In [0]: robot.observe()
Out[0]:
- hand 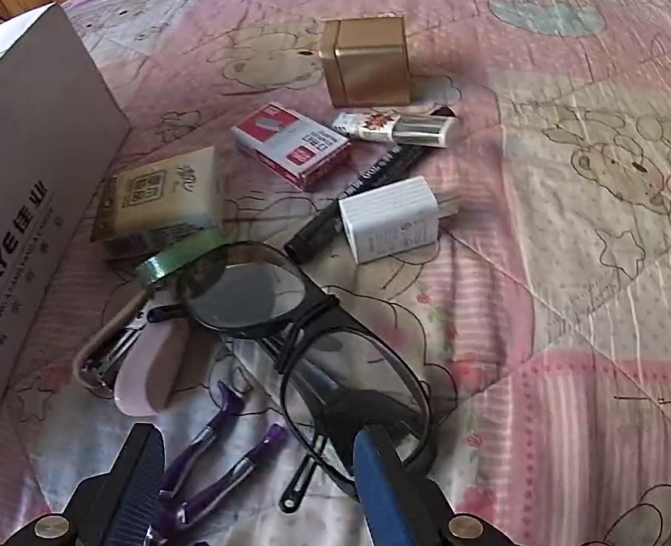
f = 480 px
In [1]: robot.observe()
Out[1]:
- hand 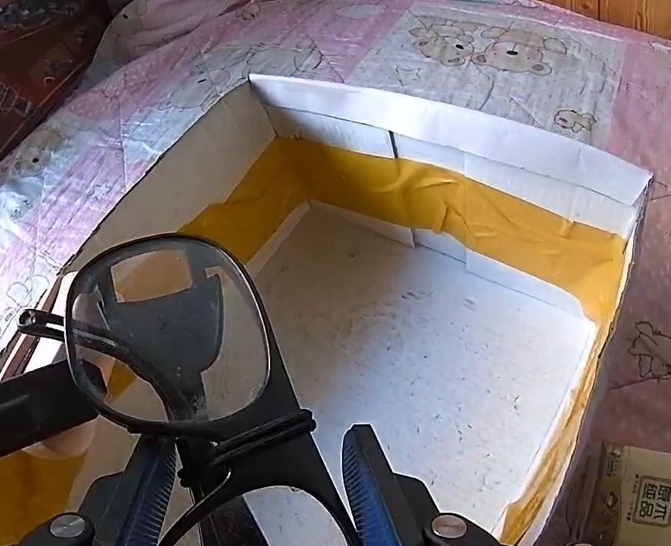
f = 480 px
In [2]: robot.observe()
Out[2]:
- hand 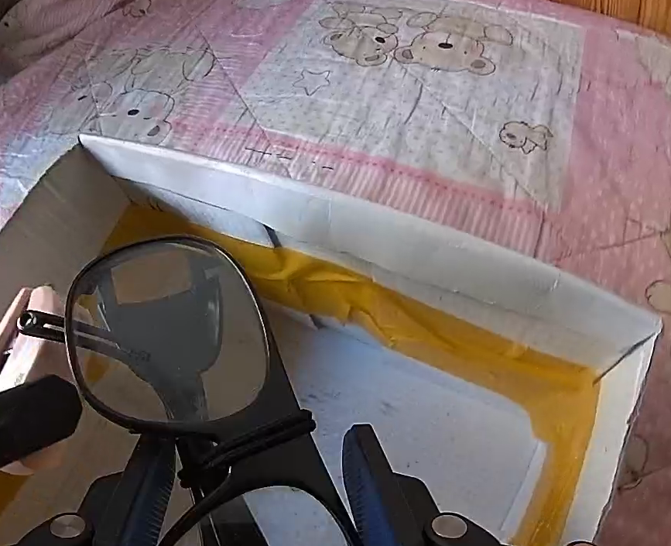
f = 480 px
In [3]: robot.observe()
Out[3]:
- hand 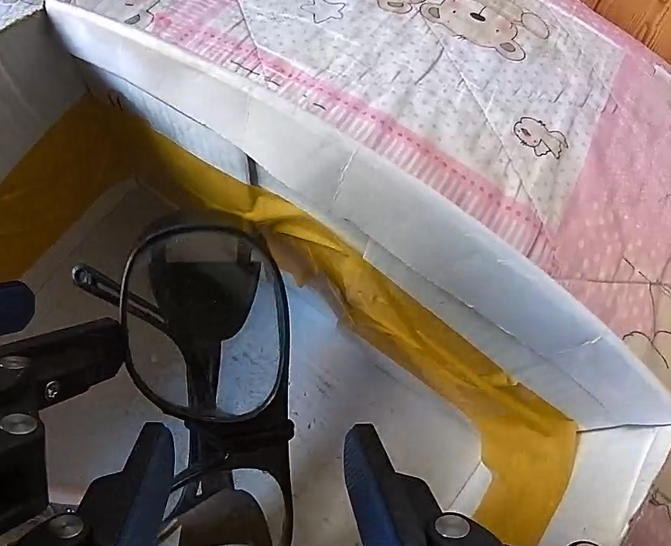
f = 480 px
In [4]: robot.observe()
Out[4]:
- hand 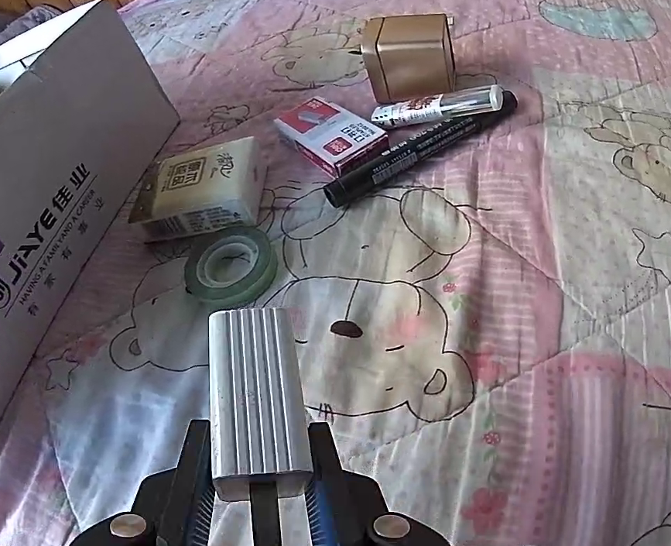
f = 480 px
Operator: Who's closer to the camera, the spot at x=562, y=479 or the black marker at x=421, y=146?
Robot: The spot at x=562, y=479.
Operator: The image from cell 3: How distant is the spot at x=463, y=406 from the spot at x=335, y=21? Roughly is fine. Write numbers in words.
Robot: Twenty-five centimetres.
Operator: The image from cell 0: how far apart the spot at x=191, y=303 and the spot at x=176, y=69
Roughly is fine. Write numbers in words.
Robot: Twenty-six centimetres.
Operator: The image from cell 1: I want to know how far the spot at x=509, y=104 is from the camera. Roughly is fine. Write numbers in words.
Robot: Thirty-eight centimetres.
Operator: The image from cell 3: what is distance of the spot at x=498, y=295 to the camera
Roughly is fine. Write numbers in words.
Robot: Ten centimetres.
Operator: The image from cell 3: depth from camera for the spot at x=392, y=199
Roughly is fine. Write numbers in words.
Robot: Ten centimetres.
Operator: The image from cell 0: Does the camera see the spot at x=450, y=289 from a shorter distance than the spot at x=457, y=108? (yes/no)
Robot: Yes.
